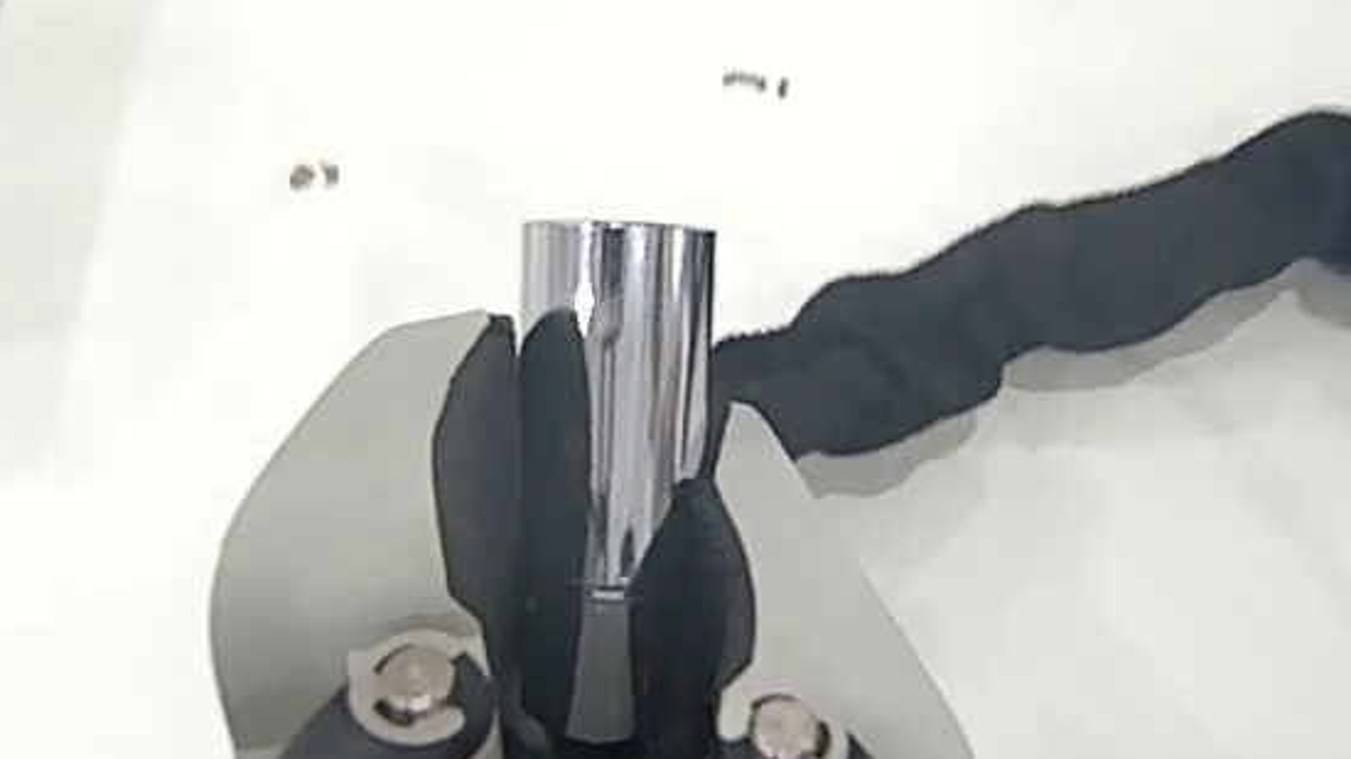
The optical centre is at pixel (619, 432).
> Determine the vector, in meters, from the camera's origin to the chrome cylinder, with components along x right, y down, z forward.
0.000, -0.014, 0.116
